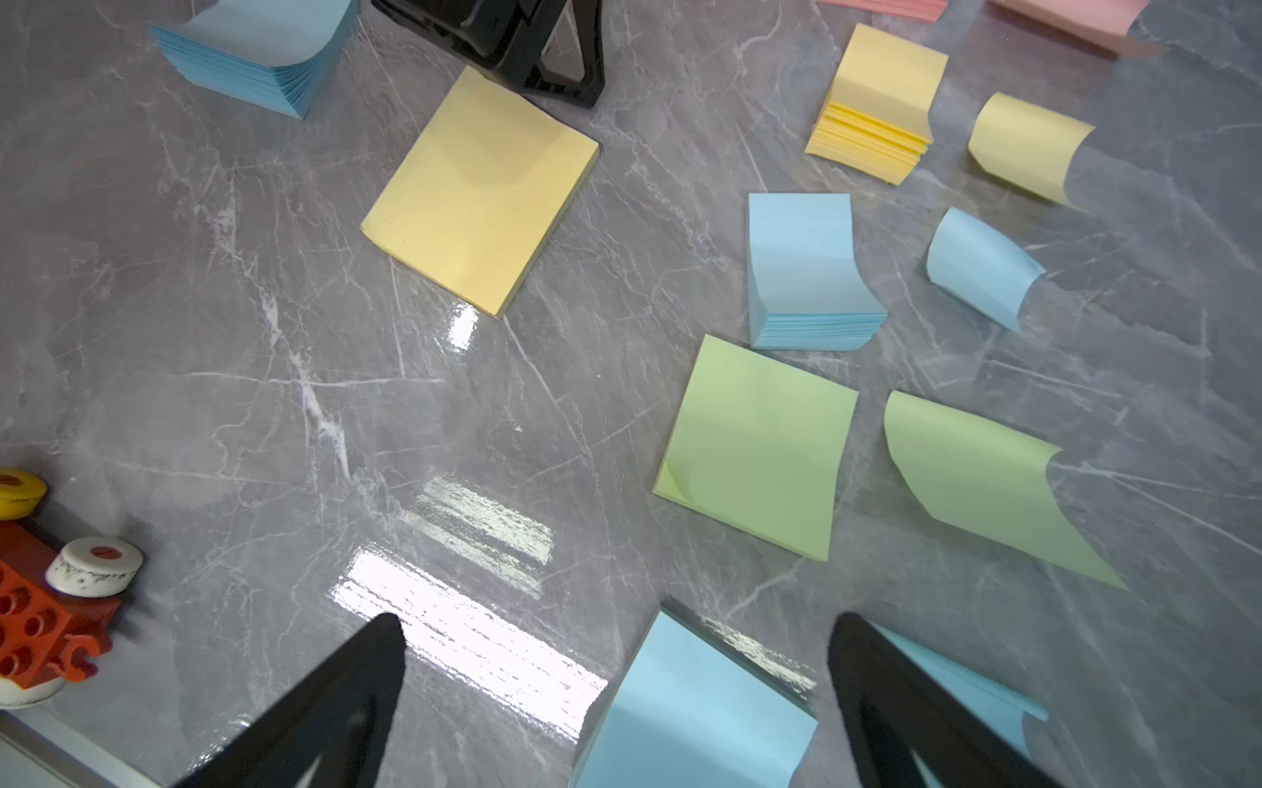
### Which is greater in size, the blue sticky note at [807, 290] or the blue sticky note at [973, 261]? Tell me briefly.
The blue sticky note at [807, 290], I'd say.

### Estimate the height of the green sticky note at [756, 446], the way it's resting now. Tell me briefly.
It's 0.9 inches tall.

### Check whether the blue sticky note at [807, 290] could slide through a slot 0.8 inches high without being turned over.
No.

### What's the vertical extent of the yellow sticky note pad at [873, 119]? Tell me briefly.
Its top is 1.1 inches up.

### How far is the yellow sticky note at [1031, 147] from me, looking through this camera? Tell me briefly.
Maybe 9.2 inches.

